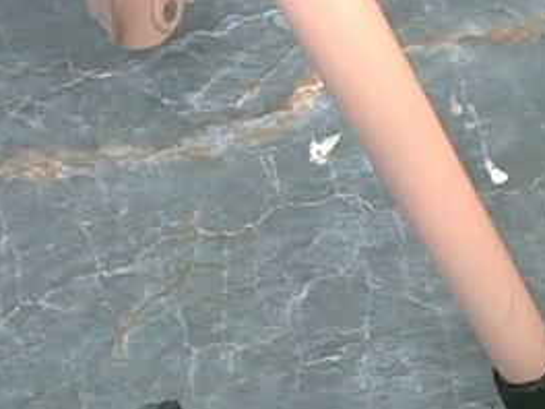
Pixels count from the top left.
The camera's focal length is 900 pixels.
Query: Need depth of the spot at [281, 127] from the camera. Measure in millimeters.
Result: Maybe 255 millimeters.
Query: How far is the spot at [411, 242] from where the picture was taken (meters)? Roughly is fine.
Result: The spot at [411, 242] sits about 0.23 meters away.
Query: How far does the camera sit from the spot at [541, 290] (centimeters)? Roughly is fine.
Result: About 21 centimeters from the camera.
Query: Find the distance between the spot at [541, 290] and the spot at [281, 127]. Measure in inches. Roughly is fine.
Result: roughly 3 inches
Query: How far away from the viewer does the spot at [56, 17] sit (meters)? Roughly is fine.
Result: I'd say 0.29 meters.
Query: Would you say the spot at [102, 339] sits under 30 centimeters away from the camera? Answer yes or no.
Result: yes
